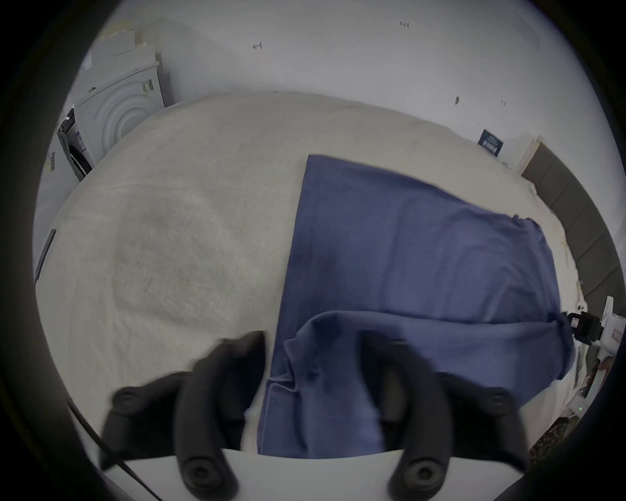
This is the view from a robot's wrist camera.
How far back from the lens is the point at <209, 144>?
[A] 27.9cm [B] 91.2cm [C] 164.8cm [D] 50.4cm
A
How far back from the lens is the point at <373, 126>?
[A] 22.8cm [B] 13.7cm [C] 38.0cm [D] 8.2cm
C
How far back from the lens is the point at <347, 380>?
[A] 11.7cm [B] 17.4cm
A
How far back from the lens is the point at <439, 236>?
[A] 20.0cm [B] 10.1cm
A
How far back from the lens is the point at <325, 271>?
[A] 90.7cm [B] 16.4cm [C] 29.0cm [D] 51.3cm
B
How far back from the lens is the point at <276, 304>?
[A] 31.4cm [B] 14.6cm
B
